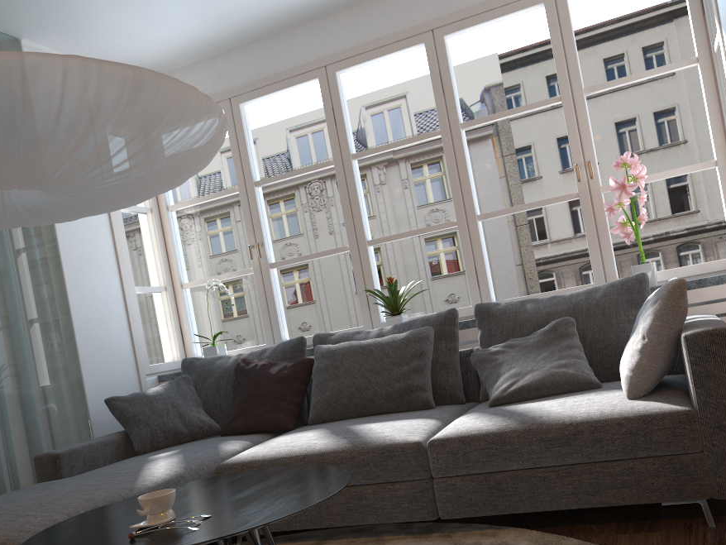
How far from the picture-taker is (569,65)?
4.00m

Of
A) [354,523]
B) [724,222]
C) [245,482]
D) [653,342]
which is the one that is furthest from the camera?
[724,222]

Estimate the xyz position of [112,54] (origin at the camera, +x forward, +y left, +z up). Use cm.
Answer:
(462, 152, 132)

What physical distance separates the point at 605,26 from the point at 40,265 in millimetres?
57526

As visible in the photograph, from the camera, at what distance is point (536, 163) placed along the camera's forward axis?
5828 cm

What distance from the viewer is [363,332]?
3854mm

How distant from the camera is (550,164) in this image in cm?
5777

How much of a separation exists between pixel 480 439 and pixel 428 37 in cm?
257

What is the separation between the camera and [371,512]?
2772 millimetres

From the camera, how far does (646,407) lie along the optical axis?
246cm

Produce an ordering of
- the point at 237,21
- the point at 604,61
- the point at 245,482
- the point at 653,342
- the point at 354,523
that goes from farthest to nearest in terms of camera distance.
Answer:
the point at 604,61 > the point at 237,21 > the point at 354,523 > the point at 653,342 > the point at 245,482

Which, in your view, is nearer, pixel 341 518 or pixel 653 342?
pixel 653 342

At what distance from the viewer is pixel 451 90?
4.25 meters

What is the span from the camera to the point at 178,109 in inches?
85.0

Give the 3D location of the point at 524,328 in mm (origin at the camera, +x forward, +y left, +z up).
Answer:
(3393, -756, -263)

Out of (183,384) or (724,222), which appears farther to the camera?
(724,222)

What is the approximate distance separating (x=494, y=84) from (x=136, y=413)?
57.8m

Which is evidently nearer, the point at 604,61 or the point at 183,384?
the point at 183,384

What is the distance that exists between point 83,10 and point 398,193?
192 ft

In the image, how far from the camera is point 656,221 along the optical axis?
5381 centimetres

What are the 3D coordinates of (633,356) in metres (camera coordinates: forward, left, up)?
(2.65, -1.00, -0.31)

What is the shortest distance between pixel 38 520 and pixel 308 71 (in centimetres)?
311

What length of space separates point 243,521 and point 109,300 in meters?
3.08
